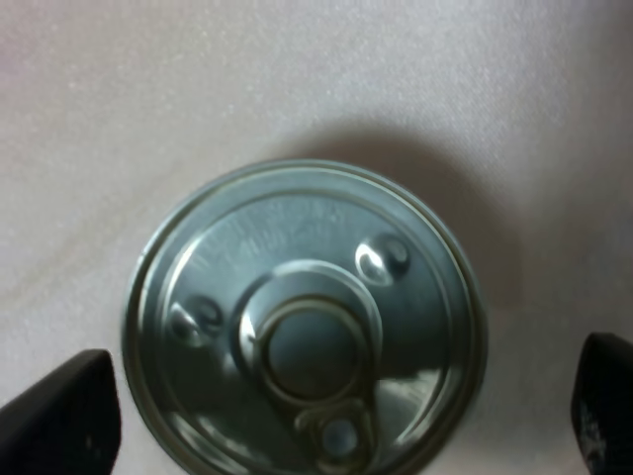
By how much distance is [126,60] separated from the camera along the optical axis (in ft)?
0.47

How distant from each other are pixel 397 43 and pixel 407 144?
0.02 m

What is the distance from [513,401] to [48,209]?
120 millimetres

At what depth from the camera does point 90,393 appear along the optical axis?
0.356ft

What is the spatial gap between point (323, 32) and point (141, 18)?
4.3 cm

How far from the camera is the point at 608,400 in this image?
0.12m

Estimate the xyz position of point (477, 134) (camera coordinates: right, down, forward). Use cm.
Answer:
(3.7, -2.5, 14.2)

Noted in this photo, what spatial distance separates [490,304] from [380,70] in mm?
61

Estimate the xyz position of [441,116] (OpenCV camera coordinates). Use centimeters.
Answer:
(2.8, -2.9, 14.2)

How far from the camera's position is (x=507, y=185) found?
14.3 centimetres

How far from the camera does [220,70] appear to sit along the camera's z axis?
0.467 ft

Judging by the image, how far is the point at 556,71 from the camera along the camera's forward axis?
14.2 cm

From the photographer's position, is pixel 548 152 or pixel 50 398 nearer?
pixel 50 398

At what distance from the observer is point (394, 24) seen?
14.2cm

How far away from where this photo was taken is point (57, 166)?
0.469 feet

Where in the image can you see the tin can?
(308, 327)

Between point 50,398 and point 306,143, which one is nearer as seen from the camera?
point 50,398
